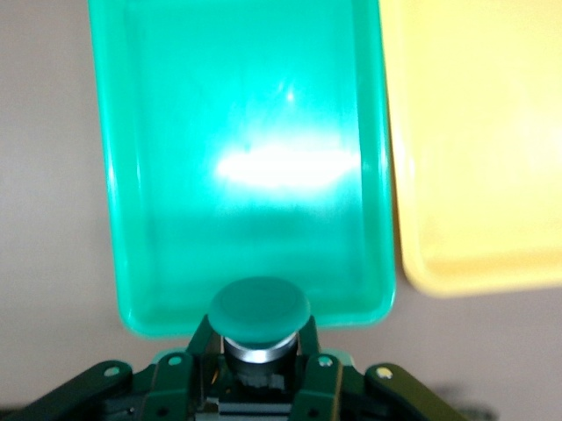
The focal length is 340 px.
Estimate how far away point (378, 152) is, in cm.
30.2
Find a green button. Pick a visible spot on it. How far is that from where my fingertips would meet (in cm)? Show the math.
Where the fingertips would meet: at (260, 335), depth: about 16.4 cm
Green button: at (258, 310), depth: about 12.5 cm
Forward = object depth - fingertip depth = 12.5 - 16.4 = -3.9 cm
Right of the fingertips: about 0.2 cm
Down from the fingertips: about -2.3 cm
Distance = sqrt(forward^2 + right^2 + down^2) = sqrt((-3.9)^2 + 0.2^2 + (-2.3)^2) = 4.5 cm
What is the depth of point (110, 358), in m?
0.34
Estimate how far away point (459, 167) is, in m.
0.32
